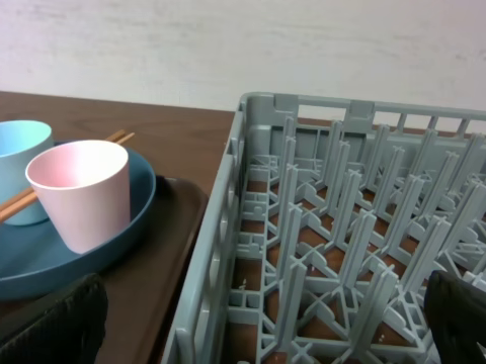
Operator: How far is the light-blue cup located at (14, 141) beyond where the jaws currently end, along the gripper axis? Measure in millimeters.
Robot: About 230 millimeters along the axis.
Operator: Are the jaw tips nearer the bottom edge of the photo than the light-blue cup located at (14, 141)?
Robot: Yes.
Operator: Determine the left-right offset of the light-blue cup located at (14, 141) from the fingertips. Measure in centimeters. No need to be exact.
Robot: Probably 24 centimeters to the left.
